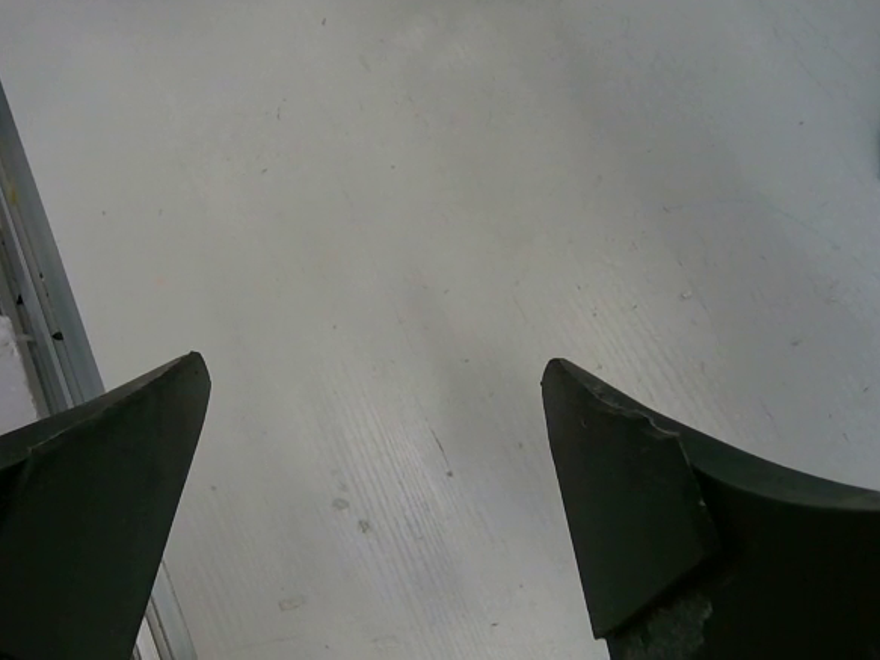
[request] To center the gripper on the metal rail @ 6,237, go left or right?
[reply] left
[request] Estimate depth: the metal rail @ 6,237.
[reply] 36.2 cm
